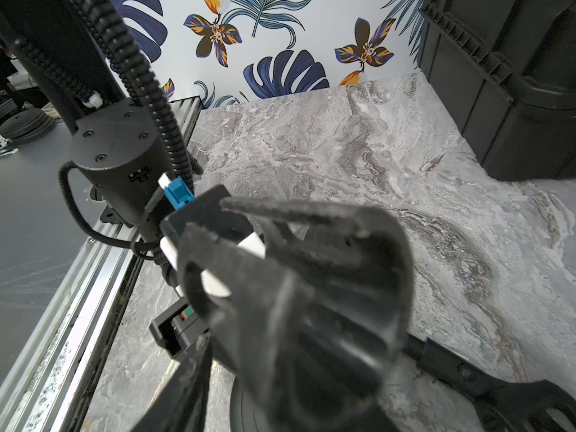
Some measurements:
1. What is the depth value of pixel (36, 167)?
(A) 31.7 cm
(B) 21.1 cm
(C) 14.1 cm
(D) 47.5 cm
(D) 47.5 cm
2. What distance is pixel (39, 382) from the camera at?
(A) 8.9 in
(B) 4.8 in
(A) 8.9 in
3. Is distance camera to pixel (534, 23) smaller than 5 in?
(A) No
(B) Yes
(A) No
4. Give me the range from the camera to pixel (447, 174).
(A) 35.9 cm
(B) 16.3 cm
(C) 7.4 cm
(A) 35.9 cm
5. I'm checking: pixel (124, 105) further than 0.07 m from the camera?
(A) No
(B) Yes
(B) Yes
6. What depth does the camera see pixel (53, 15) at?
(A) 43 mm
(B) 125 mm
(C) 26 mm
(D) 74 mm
(B) 125 mm
